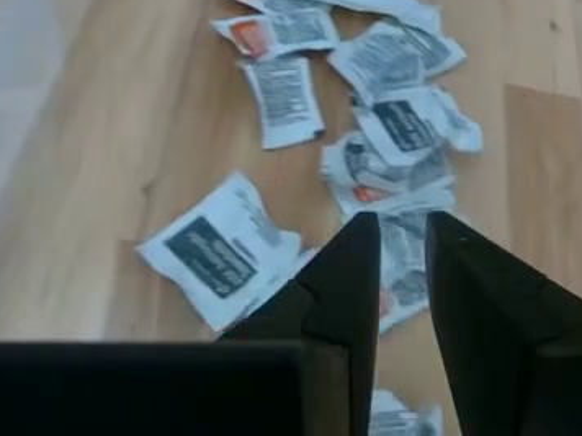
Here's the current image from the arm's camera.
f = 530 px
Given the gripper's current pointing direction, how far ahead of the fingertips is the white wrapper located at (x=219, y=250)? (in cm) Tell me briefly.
That'd be 9.4 centimeters.

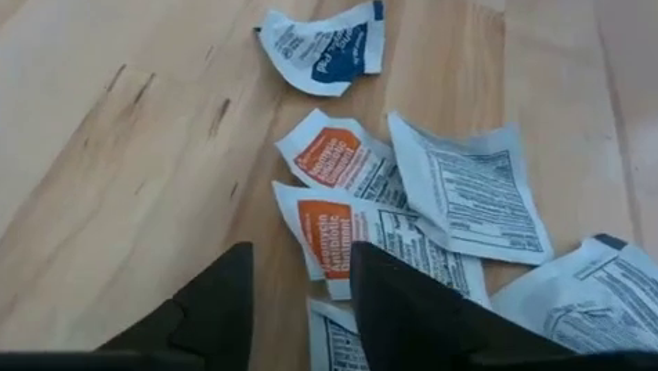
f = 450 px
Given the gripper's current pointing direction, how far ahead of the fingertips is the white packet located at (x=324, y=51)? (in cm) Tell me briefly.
That'd be 6.7 centimeters.

